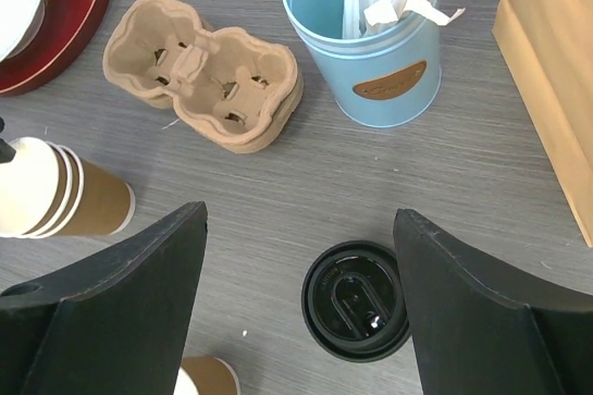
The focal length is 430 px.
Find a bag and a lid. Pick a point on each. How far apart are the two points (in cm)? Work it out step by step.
Bag: at (573, 16), depth ≈ 24.2 cm
Lid: at (354, 309), depth ≈ 30.8 cm
Gap in the image plane ≈ 22.3 cm
Depth gap = 30.8 - 24.2 = 6.6 cm
Total distance = sqrt(gap in the image plane^2 + depth gap^2) = sqrt(22.3^2 + 6.6^2) = 23.3 cm
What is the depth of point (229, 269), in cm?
41.6
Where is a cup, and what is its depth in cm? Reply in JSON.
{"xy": [383, 76], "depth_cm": 30.7}
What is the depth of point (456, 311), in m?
0.090
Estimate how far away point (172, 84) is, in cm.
41.0
